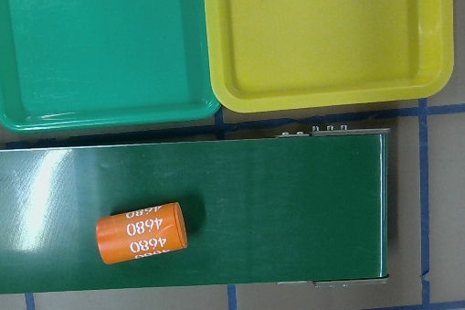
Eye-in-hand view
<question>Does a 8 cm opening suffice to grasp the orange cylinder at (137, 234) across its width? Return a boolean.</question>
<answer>true</answer>
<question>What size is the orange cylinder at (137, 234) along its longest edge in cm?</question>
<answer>Based on the photo, the length of the orange cylinder at (137, 234) is estimated at 8.7 cm.</answer>
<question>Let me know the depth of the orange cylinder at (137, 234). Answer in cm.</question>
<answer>Measured from the camera, the orange cylinder at (137, 234) is 41.1 cm away.</answer>
